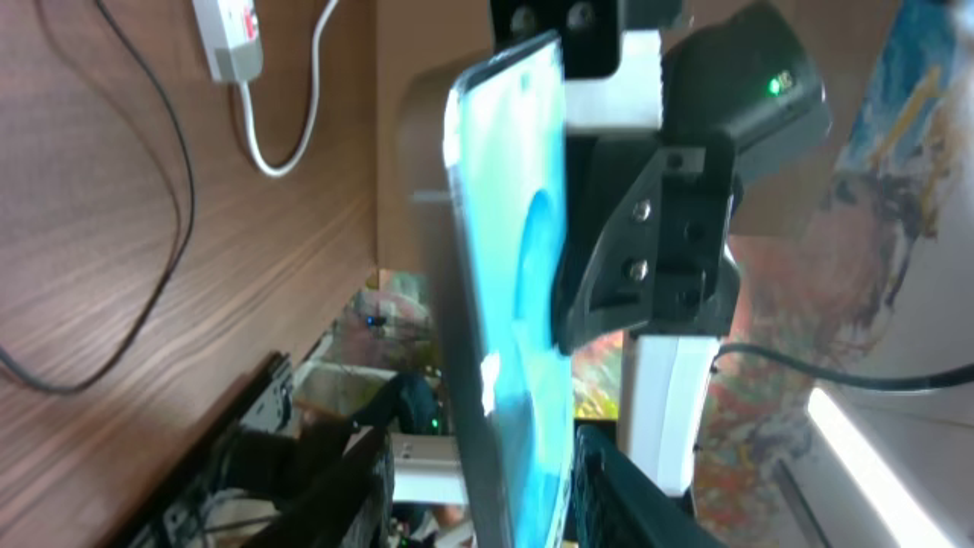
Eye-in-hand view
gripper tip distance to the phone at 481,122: 0.061 meters.
